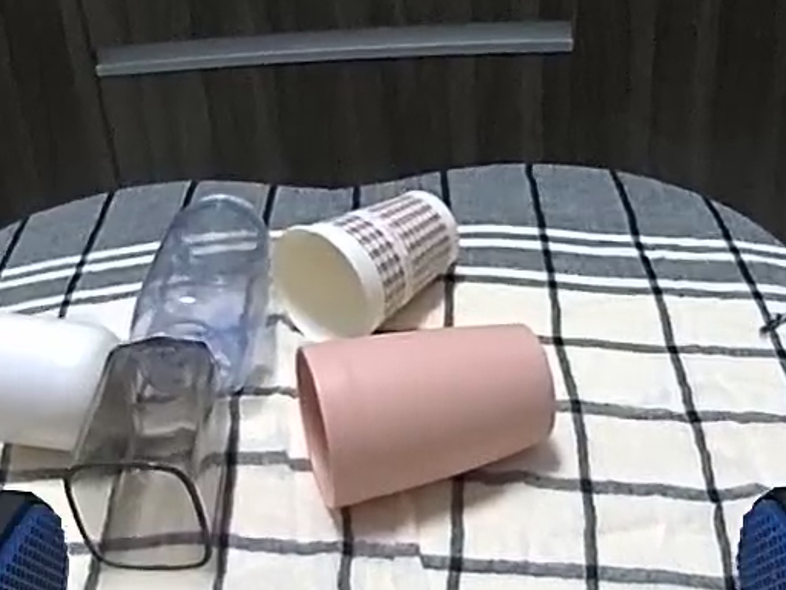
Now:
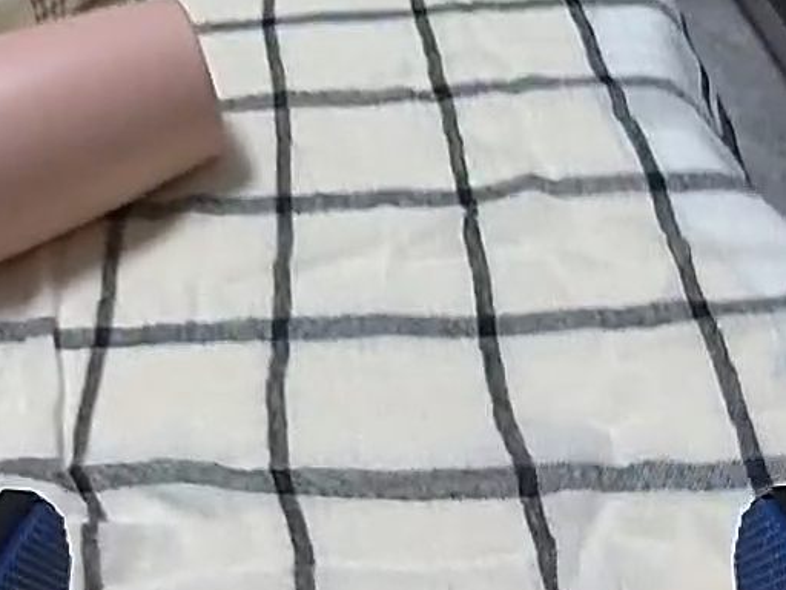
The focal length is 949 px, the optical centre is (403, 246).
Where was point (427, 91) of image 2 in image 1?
[682, 414]
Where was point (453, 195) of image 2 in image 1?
[705, 494]
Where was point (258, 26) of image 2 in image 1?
[550, 343]
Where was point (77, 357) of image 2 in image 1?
[438, 575]
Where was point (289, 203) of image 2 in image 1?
[590, 486]
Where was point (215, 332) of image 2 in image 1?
[544, 570]
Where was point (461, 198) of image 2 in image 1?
[710, 496]
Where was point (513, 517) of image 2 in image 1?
out of view
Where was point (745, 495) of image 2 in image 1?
out of view
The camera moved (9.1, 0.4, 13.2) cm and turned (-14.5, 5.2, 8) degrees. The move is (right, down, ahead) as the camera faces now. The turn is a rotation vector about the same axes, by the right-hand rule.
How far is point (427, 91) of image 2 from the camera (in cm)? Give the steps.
In image 1: (682, 414)
Lens distortion: too large to triangulate
Depth by eye ≈ 33.8 cm
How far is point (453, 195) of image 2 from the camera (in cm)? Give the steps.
In image 1: (705, 494)
Lens distortion: too large to triangulate
Depth by eye ≈ 30.1 cm
